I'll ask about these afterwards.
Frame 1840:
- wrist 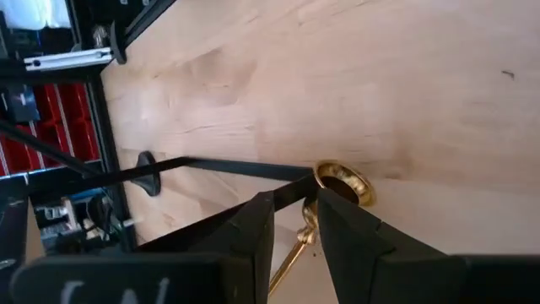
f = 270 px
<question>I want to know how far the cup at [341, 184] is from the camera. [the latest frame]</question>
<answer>It's 13.7 cm away.</answer>
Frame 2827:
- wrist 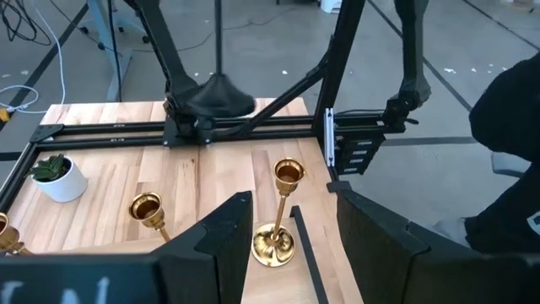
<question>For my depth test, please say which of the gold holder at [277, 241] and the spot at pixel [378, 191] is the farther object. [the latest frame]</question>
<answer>The more distant is the spot at pixel [378, 191].</answer>
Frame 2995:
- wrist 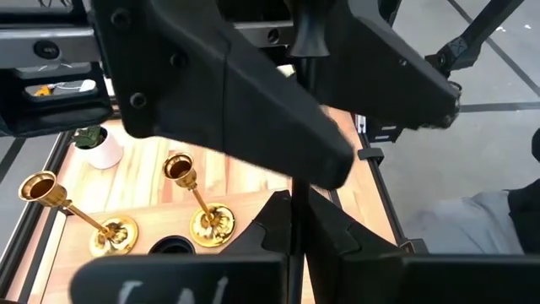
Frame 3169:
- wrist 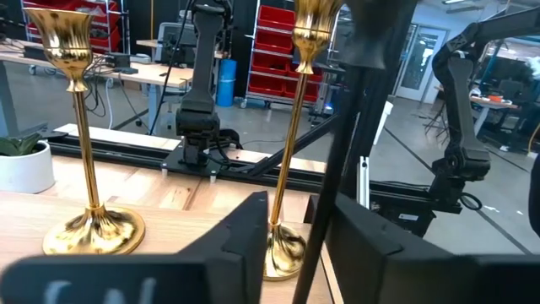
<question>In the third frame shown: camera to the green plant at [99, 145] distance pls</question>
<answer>Approximately 58.2 cm.</answer>
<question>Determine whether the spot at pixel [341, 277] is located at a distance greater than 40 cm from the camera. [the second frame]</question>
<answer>yes</answer>
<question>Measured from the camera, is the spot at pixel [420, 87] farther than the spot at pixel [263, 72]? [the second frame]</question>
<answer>no</answer>
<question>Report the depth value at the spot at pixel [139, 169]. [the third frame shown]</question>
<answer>Somewhere near 62.9 cm.</answer>
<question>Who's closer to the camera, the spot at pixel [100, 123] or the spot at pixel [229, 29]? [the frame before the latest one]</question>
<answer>The spot at pixel [229, 29] is the nearer one.</answer>
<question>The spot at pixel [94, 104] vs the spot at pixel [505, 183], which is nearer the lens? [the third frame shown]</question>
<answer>The spot at pixel [94, 104] is closer to the camera.</answer>
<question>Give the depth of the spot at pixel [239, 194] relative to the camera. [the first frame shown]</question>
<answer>Maybe 23.8 cm.</answer>
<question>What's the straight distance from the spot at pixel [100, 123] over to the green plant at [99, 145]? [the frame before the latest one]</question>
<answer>My estimate is 56.4 cm.</answer>
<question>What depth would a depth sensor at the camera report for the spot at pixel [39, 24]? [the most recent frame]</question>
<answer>Roughly 14.5 cm.</answer>
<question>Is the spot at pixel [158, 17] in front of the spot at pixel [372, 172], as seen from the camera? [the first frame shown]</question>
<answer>no</answer>
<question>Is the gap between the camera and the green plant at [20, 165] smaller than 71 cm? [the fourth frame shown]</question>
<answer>yes</answer>
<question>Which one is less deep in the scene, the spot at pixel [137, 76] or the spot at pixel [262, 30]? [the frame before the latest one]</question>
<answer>The spot at pixel [137, 76] sits closer.</answer>
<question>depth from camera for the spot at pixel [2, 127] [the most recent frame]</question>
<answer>I'd estimate 223.0 cm.</answer>
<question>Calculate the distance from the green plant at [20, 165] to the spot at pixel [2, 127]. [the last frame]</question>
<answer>Around 255.8 cm, point to point.</answer>
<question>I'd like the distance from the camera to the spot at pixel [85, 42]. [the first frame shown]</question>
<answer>I'd say 52.0 cm.</answer>
